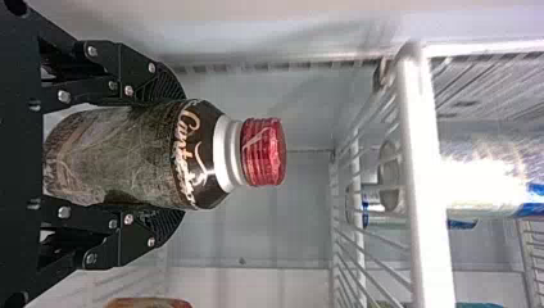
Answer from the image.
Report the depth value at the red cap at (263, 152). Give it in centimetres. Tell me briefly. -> Approximately 13.0 cm.
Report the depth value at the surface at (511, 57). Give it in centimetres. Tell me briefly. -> Approximately 17.4 cm.
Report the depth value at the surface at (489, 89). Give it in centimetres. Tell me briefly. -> Approximately 22.8 cm.
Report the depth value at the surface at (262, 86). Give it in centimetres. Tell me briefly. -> Approximately 21.8 cm.
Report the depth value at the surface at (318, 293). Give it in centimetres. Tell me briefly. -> Approximately 42.8 cm.
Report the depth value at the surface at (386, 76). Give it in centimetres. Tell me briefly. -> Approximately 16.9 cm.
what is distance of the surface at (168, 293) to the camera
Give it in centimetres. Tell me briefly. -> About 44.7 cm from the camera.
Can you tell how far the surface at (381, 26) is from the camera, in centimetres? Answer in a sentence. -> Its depth is about 15.0 cm.
